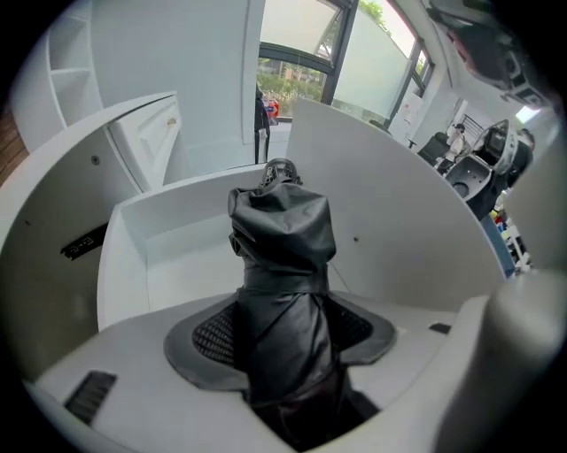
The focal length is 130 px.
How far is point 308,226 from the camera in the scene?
0.089 meters

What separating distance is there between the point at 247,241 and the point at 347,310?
3.21 inches

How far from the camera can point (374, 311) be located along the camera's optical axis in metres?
0.063

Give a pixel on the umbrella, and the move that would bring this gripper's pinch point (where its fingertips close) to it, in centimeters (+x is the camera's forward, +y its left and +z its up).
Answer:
(282,257), offset (-2.2, 0.8, 3.2)

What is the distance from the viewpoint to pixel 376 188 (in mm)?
114

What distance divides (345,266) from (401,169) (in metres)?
0.146

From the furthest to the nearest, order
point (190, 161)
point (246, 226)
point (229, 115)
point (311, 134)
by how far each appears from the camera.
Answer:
point (190, 161) > point (229, 115) > point (311, 134) > point (246, 226)

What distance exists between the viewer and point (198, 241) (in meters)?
0.191

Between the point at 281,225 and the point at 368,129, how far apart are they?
124mm

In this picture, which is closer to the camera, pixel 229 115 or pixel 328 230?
pixel 328 230

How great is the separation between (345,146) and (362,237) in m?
0.106

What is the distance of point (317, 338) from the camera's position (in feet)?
0.238

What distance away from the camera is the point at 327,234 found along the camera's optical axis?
0.095m

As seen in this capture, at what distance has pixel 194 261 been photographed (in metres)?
0.172

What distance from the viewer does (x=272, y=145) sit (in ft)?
3.718

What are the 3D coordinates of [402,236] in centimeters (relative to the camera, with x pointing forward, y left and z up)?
(10.1, -11.3, -1.0)

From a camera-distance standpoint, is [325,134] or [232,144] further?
[232,144]

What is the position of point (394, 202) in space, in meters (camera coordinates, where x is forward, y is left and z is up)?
(0.101, -0.103, 0.022)
